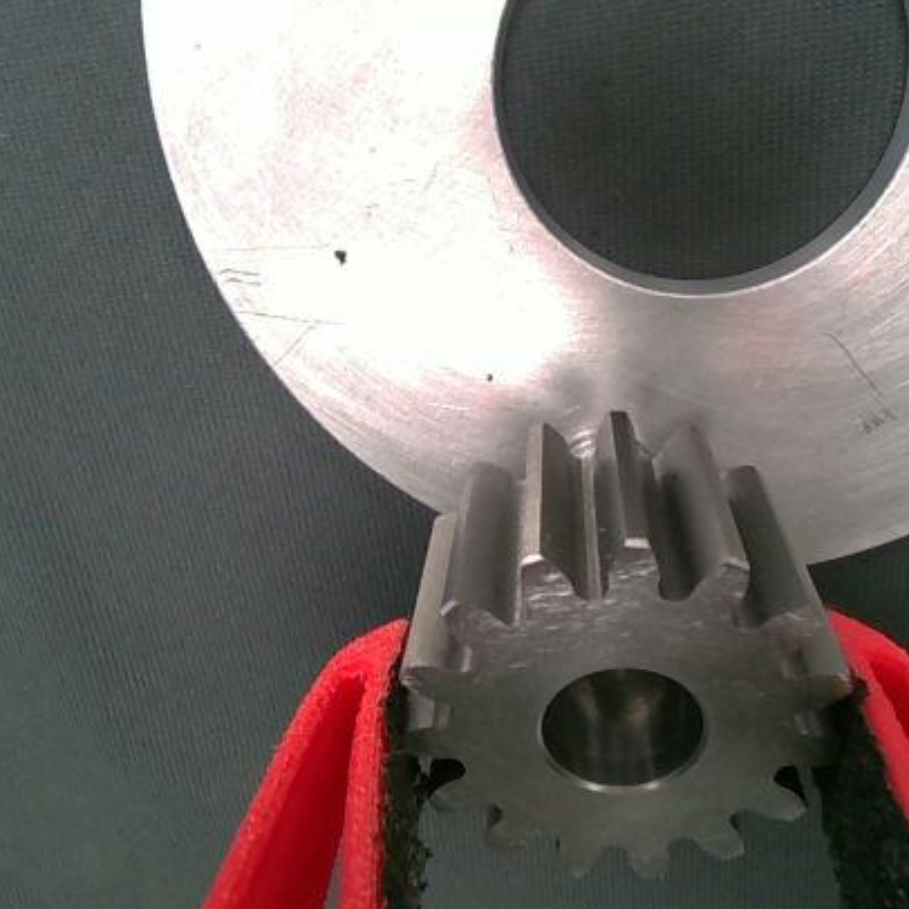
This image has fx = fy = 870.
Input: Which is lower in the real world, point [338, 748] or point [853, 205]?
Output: point [853, 205]
